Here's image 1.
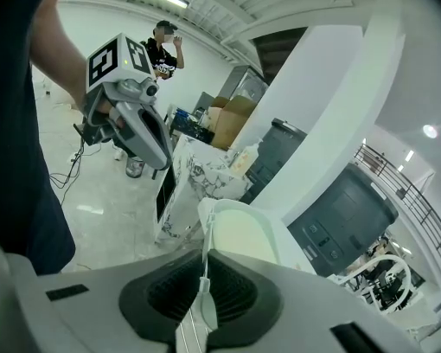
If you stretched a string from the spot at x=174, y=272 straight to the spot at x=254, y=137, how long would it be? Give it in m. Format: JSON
{"result_m": 1.49}
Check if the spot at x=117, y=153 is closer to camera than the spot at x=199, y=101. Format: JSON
{"result": true}
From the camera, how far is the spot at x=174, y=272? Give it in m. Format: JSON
{"result_m": 0.06}
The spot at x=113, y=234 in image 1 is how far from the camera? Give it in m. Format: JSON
{"result_m": 0.76}
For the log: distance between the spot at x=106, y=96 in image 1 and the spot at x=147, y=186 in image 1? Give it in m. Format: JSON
{"result_m": 1.45}
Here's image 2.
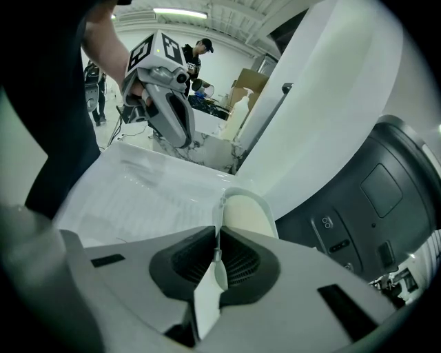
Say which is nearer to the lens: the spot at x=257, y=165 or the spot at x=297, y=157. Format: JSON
{"result": "spot at x=297, y=157"}
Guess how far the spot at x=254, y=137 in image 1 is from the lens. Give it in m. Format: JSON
{"result_m": 1.41}
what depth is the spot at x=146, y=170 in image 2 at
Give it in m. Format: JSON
{"result_m": 0.24}
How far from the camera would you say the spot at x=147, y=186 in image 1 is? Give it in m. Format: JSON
{"result_m": 1.37}
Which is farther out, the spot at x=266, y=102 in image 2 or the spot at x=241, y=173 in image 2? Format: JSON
{"result": "spot at x=266, y=102 in image 2"}
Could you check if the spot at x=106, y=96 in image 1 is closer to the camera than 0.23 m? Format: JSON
{"result": true}
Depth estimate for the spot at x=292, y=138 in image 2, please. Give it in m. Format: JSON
{"result_m": 0.24}
